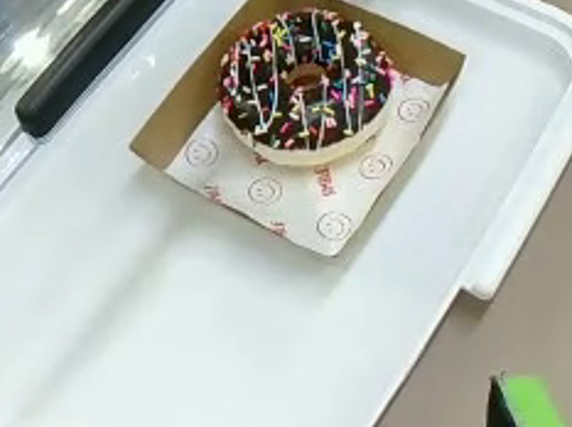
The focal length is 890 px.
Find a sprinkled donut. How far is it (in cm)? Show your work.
Location: (303, 82)
Endpoints: (219, 87), (391, 87)
Size in pixels = 391 - 219 = 172 px
True size ≈ 9.2 cm
Depth = focal length × true size / size in pixels = 890 × 9.2 / 172 = 47.6 cm
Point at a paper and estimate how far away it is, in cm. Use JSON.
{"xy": [315, 207], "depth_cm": 46.3}
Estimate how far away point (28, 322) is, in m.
0.460
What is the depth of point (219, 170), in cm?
48.7
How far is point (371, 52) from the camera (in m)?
0.473
